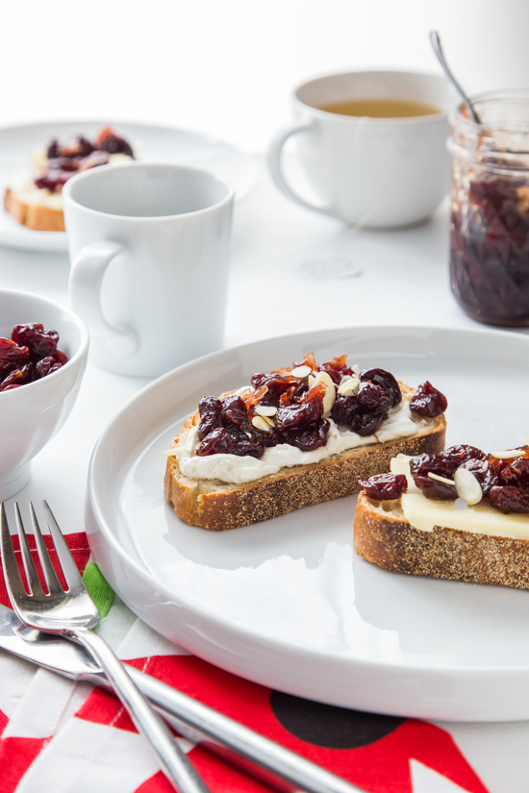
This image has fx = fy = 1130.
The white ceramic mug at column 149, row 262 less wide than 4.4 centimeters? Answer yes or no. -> No
